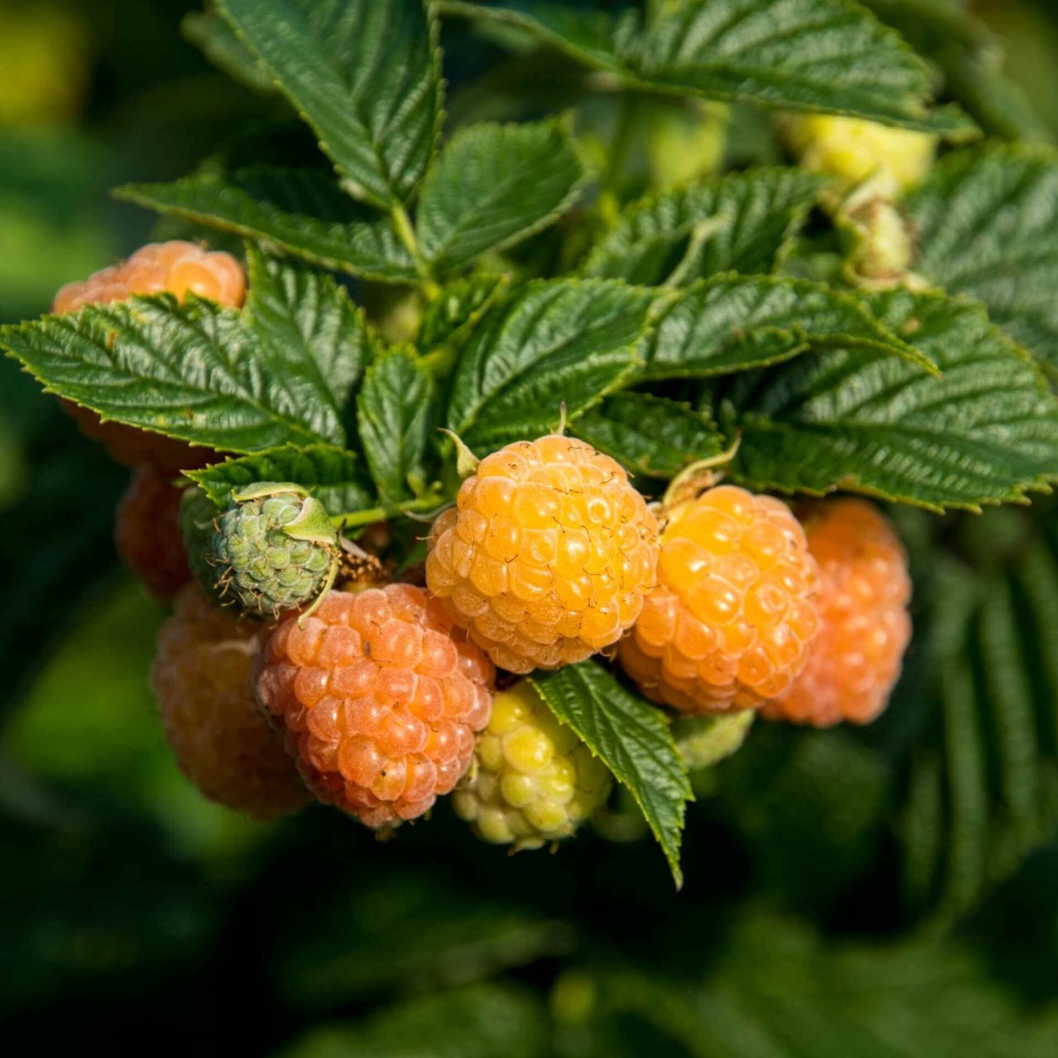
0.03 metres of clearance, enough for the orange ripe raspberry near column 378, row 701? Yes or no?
Yes.
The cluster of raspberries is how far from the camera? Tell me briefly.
Maybe 0.167 metres.
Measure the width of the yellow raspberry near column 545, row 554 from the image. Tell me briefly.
Best guess: 0.019 metres.
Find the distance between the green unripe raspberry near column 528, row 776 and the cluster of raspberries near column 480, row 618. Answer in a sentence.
They're about 0.017 metres apart.
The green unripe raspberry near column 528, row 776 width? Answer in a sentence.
I'd estimate 0.014 metres.
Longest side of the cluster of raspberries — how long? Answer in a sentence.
It comes to about 0.068 metres.
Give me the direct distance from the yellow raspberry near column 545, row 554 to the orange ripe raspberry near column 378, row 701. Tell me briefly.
roughly 0.020 metres
